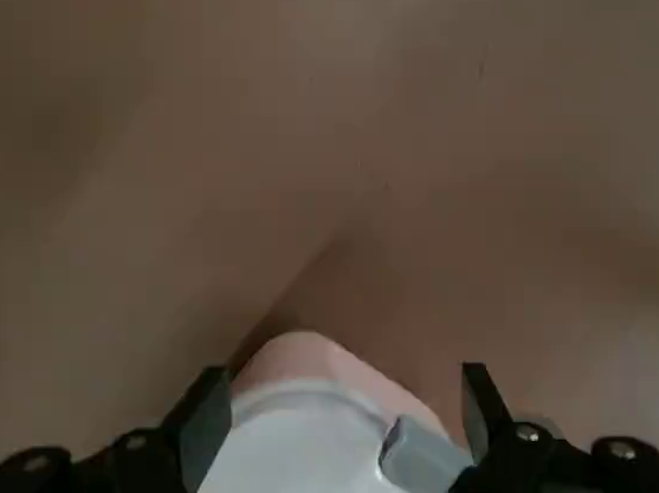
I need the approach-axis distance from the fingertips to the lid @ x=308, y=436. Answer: Approx. 92 millimetres.
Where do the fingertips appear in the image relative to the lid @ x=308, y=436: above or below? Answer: Above.
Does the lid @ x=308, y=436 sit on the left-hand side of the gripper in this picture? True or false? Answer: True.
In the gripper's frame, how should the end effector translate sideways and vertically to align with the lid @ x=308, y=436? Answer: 29 millimetres to the left and 84 millimetres down.
